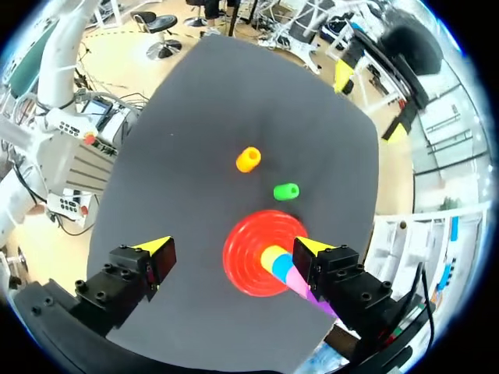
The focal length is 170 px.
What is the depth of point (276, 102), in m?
0.348
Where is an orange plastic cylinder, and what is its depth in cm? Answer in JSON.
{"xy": [246, 161], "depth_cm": 26.2}
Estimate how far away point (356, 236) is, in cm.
35.3
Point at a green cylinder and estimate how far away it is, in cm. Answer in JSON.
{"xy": [288, 191], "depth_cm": 26.7}
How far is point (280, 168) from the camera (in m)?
0.324
